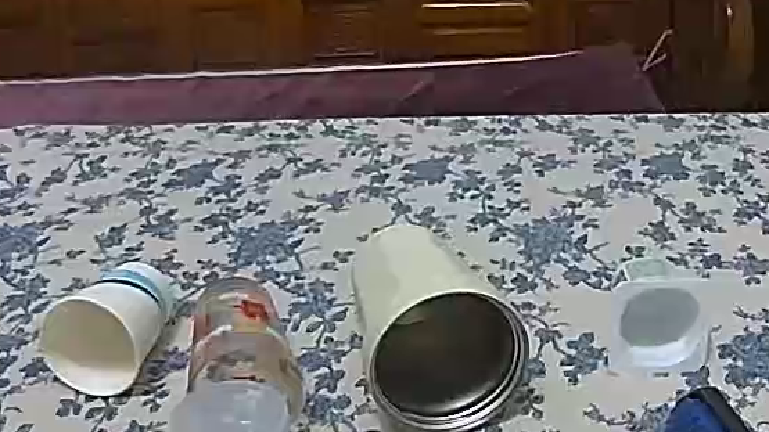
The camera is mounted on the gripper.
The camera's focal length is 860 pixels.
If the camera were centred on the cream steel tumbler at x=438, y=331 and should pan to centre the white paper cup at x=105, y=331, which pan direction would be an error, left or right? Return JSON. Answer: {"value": "right"}
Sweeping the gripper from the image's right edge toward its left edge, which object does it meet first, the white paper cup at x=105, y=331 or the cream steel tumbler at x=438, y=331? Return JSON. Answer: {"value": "the cream steel tumbler"}
